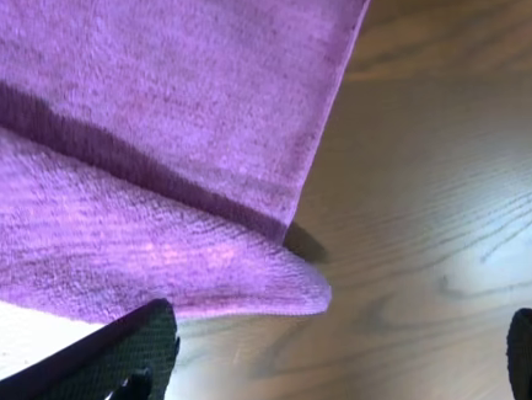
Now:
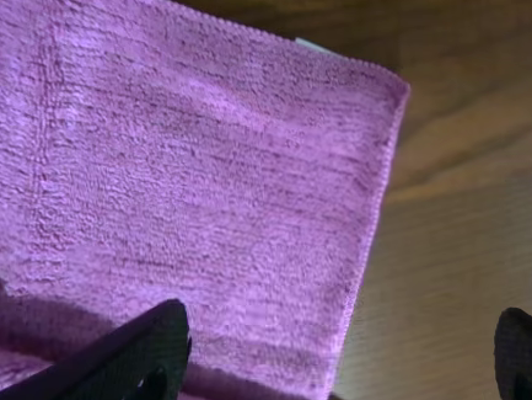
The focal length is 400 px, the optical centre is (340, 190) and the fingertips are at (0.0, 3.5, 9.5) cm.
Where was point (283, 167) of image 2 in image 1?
[278, 41]
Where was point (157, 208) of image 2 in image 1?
[184, 59]
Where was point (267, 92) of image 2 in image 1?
out of view
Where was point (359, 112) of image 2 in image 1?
[335, 8]
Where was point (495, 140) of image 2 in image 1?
[409, 48]
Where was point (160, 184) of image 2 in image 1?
[189, 39]
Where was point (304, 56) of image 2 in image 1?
out of view
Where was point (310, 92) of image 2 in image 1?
out of view
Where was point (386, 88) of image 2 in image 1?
out of view
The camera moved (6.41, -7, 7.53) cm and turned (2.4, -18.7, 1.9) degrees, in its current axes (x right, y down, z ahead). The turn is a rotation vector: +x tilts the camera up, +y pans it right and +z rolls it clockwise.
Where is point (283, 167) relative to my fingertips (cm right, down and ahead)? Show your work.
Same point in image 1: (278, 41)
Lens distortion: small
Without the rotation = (278, 41) rotated by (-2.4, 18.7, -1.9) degrees = (405, 60)
Shift in x = 405 - 283 = 122 px
Pixels from centre = 405 - 340 = 65 px
Depth = (focal length × move right - pixels from centre × move ahead) / shift = (400 × 6.41 - 65 × 7.53) / 122 = (2564 - 489.45) / 122 = 2074.55 / 122 = 17.0 cm
Right of the camera = (x - centre x) × depth / focal length = (283 - 340) × 17.0 / 400 = -2.4 cm
Down from the camera = (y - centre y) × depth / focal length = (167 - 190) × 17.0 / 400 = -1.0 cm
From the fingertips = (right, down, depth) - fingertips = (-2.4, -1.0, 17.0) - (0.0, 3.5, 9.5) = (-2.4, -4.5, 7.5) cm
Is that point where the fingertips would close? no
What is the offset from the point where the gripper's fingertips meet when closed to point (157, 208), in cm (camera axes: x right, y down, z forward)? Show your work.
Same point in image 1: (184, 59)
Lens distortion: small
Without the rotation = (184, 59) rotated by (-2.4, 18.7, -1.9) degrees = (319, 88)
Shift in x = 319 - 157 = 162 px
Pixels from centre = 319 - 340 = -21 px
Depth = (focal length × move right - pixels from centre × move ahead) / shift = (400 × 6.41 - (-21) × 7.53) / 162 = (2564 - (-158.13)) / 162 = 2722.13 / 162 = 16.8 cm
Right of the camera = (x - centre x) × depth / focal length = (157 - 340) × 16.8 / 400 = -7.7 cm
Down from the camera = (y - centre y) × depth / focal length = (208 - 190) × 16.8 / 400 = 0.8 cm
From the fingertips = (right, down, depth) - fingertips = (-7.7, 0.8, 16.8) - (0.0, 3.5, 9.5) = (-7.7, -2.7, 7.3) cm
Is that point where the fingertips would close? no
